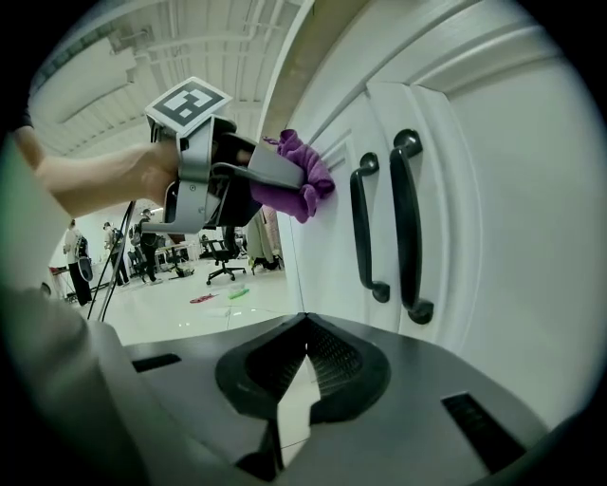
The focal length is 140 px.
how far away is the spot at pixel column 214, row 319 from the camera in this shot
around 36.4 inches
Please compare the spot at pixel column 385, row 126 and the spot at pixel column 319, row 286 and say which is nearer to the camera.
the spot at pixel column 385, row 126
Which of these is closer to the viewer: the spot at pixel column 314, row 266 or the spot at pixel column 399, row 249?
the spot at pixel column 399, row 249
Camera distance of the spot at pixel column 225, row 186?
around 6.2 inches
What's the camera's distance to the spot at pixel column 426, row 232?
around 2.8 inches
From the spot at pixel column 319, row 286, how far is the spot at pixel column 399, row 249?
around 6.8 inches
